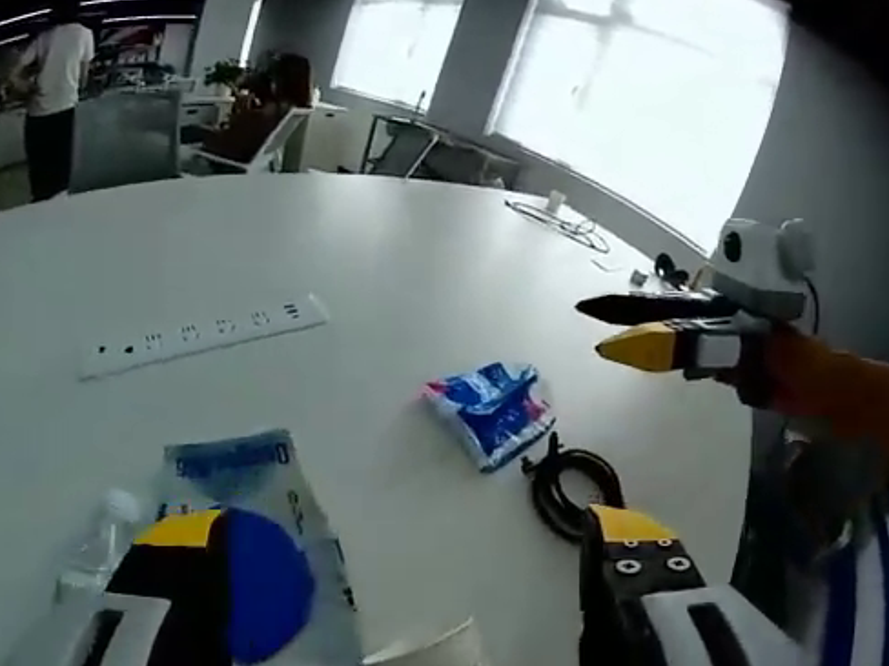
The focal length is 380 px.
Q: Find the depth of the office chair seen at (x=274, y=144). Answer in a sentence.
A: The depth of the office chair seen at (x=274, y=144) is 165.1 centimetres.
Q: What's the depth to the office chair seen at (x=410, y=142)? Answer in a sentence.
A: In this image, the depth of the office chair seen at (x=410, y=142) is roughly 130.4 centimetres.
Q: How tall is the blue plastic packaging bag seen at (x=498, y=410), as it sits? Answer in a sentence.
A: The blue plastic packaging bag seen at (x=498, y=410) rises 3.6 centimetres from the tabletop.
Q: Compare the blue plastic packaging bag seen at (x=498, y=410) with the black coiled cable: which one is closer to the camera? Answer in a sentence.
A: Between the blue plastic packaging bag seen at (x=498, y=410) and the black coiled cable, the lens is nearest to the black coiled cable.
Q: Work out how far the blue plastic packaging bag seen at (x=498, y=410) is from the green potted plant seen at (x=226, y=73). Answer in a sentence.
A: The straight-line distance between the blue plastic packaging bag seen at (x=498, y=410) and the green potted plant seen at (x=226, y=73) is 362.8 centimetres.
